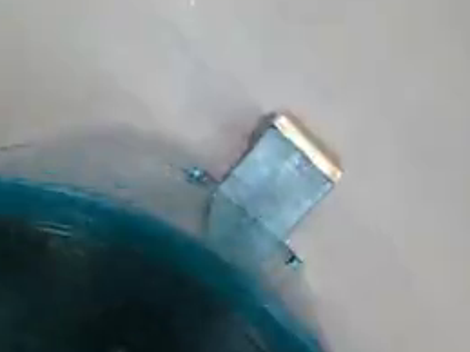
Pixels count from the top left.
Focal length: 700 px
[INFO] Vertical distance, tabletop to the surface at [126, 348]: 26 centimeters.
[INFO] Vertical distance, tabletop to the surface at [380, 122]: 0 centimeters.
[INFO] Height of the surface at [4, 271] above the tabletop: 26 centimeters.
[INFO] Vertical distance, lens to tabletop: 42 centimeters.
